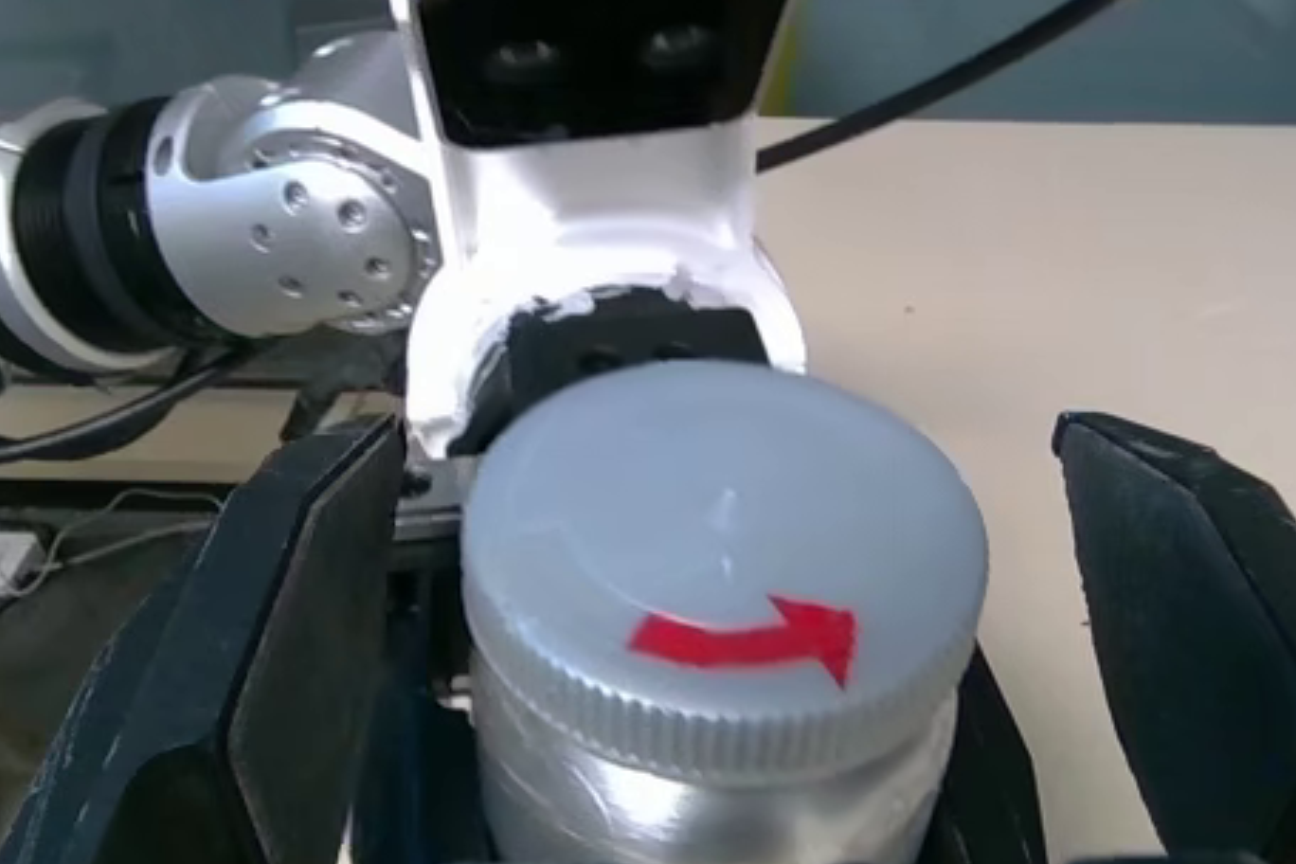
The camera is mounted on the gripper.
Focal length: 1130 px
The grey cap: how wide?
0.051 m.

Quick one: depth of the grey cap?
0.110 m.

